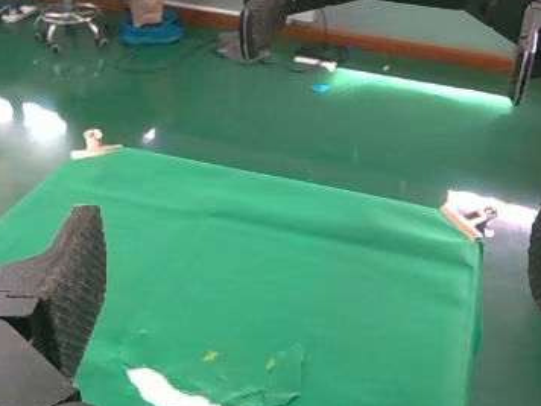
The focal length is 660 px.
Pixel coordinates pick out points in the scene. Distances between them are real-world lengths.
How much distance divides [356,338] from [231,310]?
135mm

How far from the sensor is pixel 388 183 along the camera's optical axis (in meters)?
2.37

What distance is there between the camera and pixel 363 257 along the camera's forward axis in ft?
2.59

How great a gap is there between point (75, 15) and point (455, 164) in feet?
6.99

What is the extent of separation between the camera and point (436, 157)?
251.0 cm

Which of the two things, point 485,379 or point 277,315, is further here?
point 485,379

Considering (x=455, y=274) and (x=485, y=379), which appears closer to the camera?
(x=455, y=274)

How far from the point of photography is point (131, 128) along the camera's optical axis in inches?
105.20

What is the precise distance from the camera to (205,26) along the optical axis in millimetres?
3577

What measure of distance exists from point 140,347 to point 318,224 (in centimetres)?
28.0

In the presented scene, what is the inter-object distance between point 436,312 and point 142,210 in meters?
0.39

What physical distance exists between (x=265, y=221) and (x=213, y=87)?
2214 millimetres

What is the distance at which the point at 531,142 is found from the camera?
260.8 centimetres

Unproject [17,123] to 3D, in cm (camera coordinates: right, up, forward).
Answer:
(-103.7, 32.5, 271.0)

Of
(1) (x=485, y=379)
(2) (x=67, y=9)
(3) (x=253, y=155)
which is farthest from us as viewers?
(2) (x=67, y=9)

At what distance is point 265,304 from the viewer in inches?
28.44

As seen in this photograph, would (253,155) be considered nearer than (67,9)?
Yes

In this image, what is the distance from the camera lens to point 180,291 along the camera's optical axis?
73.4 centimetres

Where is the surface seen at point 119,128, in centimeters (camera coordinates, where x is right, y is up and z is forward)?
(-61.0, 30.2, 267.1)

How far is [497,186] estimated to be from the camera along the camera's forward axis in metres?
2.36

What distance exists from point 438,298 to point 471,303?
37 millimetres

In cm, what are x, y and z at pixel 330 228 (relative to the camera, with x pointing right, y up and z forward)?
(7.5, -3.2, 82.9)

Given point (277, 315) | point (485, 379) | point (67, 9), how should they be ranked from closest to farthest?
point (277, 315) → point (485, 379) → point (67, 9)
